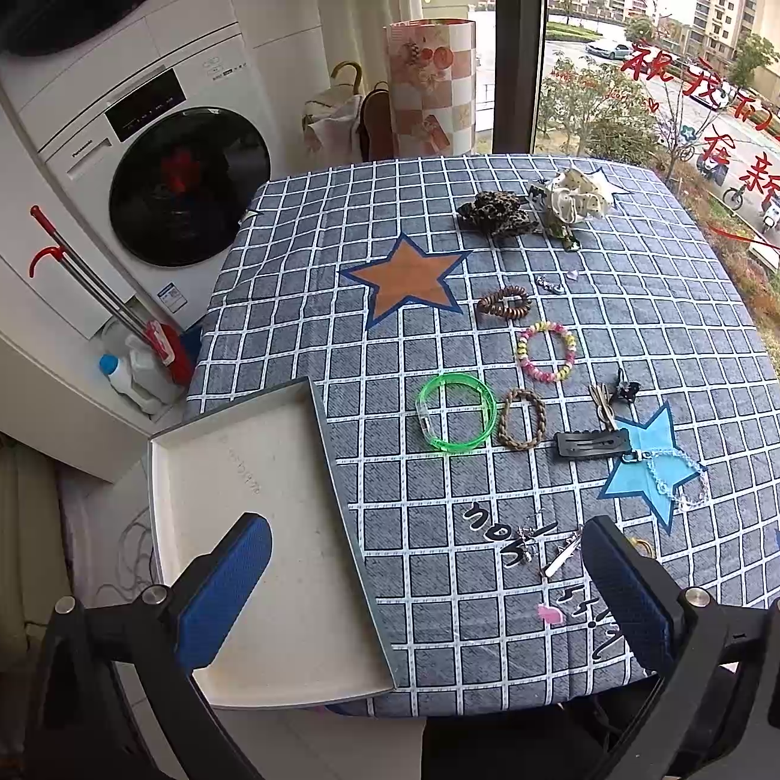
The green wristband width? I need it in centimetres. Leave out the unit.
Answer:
7.6
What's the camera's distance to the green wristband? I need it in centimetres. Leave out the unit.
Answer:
35.3
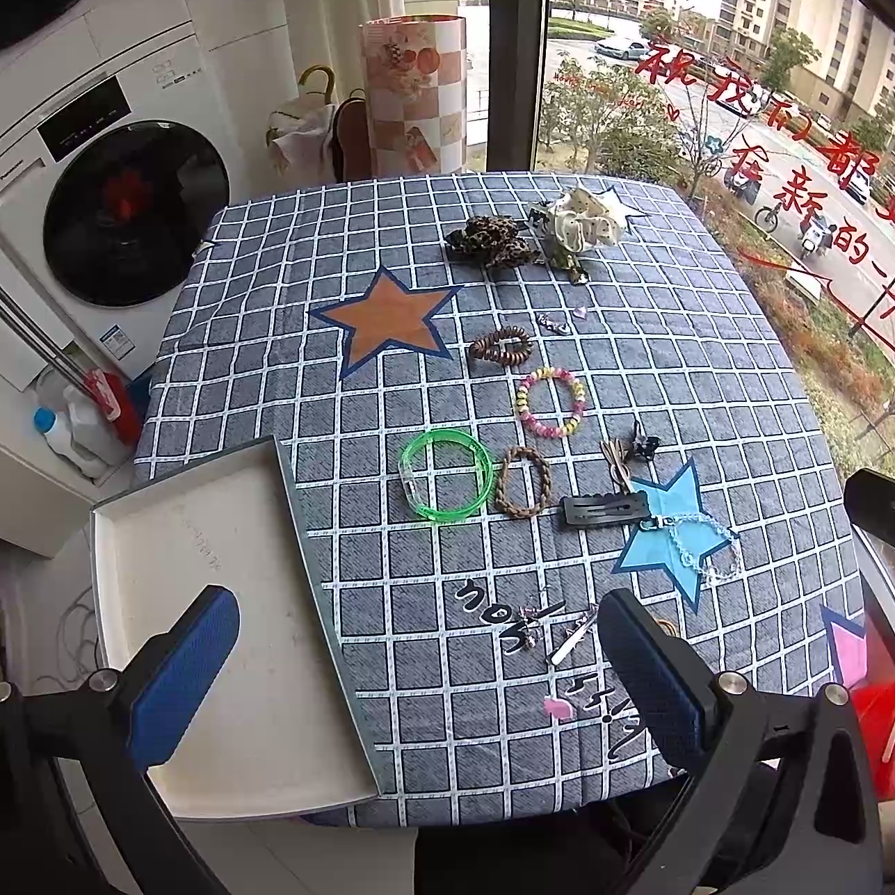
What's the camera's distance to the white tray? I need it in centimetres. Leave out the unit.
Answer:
26.9
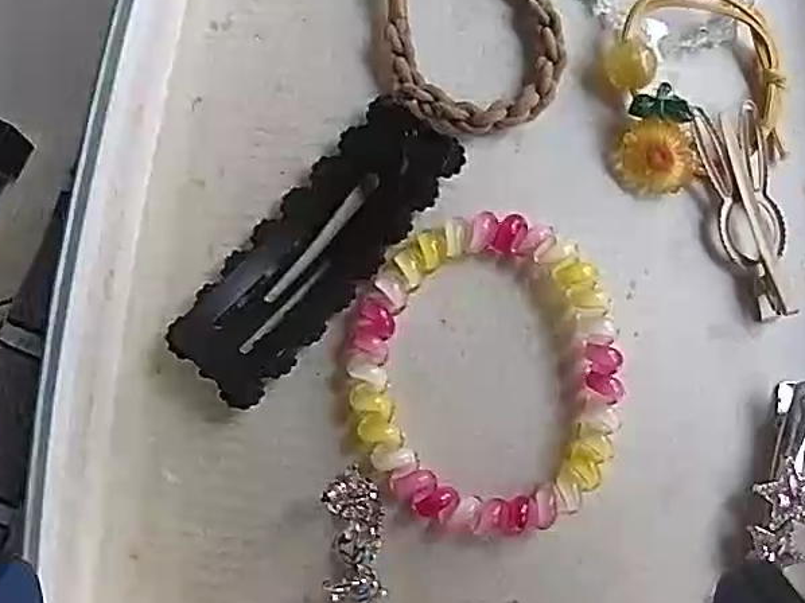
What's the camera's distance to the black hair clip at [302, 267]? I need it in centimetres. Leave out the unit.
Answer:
19.4
